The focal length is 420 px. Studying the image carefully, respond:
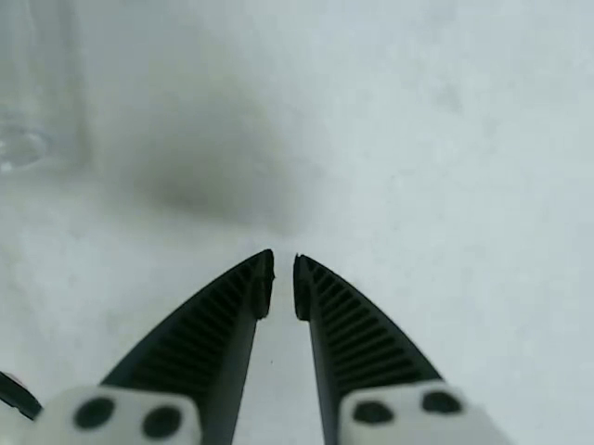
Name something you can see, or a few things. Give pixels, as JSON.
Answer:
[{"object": "clear bottle", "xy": [33, 102]}]

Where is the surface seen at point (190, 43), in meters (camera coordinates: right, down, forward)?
(-0.031, -0.050, 0.116)

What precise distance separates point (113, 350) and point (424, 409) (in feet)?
0.458

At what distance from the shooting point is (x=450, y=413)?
0.244 feet

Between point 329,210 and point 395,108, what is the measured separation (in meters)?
0.038

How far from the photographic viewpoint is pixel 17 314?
0.167 meters

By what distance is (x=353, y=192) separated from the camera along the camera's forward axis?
0.133 meters

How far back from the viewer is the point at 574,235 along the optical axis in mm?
134

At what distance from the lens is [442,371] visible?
0.163m

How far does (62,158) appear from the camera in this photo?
135 mm

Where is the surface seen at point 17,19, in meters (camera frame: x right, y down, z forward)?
(-0.081, -0.058, 0.117)

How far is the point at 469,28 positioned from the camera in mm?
110

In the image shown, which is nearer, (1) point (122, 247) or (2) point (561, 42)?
(2) point (561, 42)

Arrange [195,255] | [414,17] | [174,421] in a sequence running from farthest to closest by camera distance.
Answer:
[195,255] → [414,17] → [174,421]

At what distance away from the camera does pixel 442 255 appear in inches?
5.54

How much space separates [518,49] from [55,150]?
0.140m

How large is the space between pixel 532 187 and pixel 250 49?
9.3 centimetres

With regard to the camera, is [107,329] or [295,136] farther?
[107,329]
